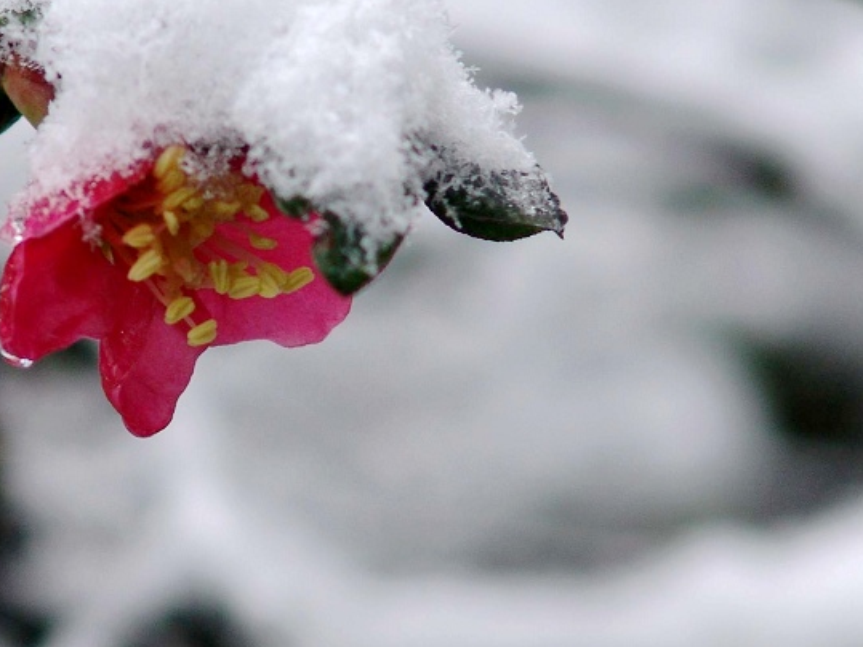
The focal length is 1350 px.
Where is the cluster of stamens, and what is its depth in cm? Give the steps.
Location: (194, 241)
Opposite edges: (117, 199), (289, 293)
Span in pixels = √((289 − 117)² + (293 − 199)²) = 196 px
Real span ≈ 2.2 cm
Distance from the camera = focal length × real span ÷ span in pixels = 1350 × 2.2 ÷ 196 = 15.2 cm
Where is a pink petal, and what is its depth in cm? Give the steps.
Location: (282, 308)
Opposite edges: (228, 345), (314, 237)
Span in pixels = √((314 − 228)² + (345 − 237)²) = 138 px
Real span ≈ 1.7 cm
Distance from the camera = focal length × real span ÷ span in pixels = 1350 × 1.7 ÷ 138 = 16.6 cm
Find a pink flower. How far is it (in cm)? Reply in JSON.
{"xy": [160, 281], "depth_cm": 15.3}
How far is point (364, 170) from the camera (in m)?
0.121
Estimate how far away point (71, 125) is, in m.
0.133
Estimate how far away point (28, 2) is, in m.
0.133
